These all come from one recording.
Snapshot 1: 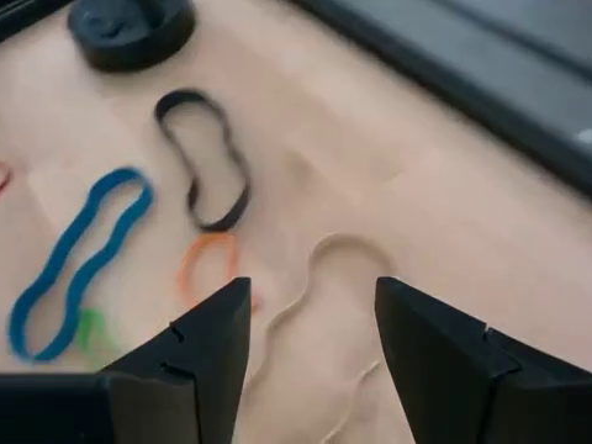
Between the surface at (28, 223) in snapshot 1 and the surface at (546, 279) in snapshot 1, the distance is 375 mm.
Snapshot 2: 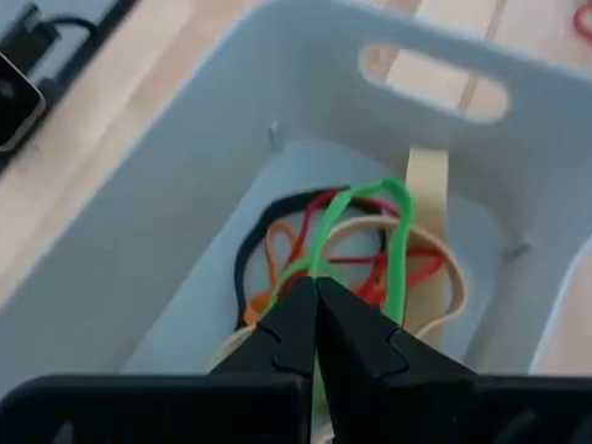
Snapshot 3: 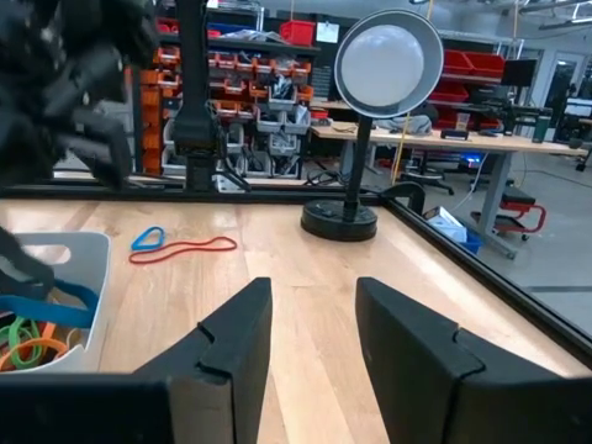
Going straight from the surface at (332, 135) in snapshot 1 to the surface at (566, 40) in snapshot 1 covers 215 mm.
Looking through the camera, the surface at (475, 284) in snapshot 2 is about 179 mm away.
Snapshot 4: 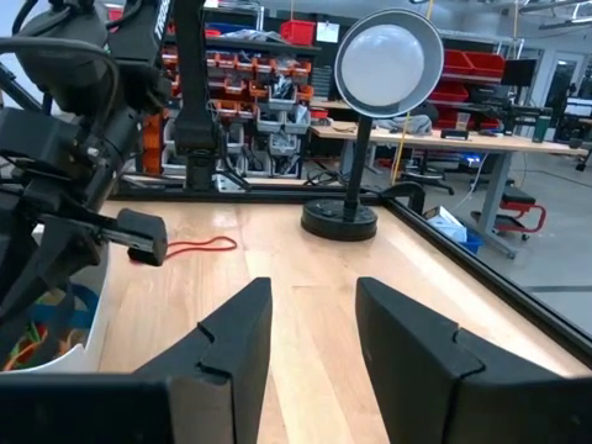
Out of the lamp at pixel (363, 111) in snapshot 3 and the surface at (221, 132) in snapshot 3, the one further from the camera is the surface at (221, 132) in snapshot 3.
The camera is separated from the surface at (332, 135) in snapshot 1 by 320 mm.
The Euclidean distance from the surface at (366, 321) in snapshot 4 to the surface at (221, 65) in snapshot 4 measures 2274 mm.
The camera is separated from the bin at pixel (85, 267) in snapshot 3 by 348 mm.
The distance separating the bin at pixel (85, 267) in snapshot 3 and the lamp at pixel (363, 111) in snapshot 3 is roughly 363 mm.
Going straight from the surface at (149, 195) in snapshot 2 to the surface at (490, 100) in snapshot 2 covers 184 mm.
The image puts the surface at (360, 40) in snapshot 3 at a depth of 466 mm.
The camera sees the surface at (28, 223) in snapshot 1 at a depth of 313 mm.
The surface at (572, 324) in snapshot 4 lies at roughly 432 mm from the camera.
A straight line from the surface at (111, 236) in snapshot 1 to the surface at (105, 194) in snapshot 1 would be 47 mm long.
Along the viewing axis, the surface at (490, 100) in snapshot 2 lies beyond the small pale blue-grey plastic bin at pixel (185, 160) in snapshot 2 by 66 mm.
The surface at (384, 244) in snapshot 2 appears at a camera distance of 173 mm.
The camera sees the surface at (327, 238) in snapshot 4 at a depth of 626 mm.
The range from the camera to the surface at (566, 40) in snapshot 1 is 347 mm.
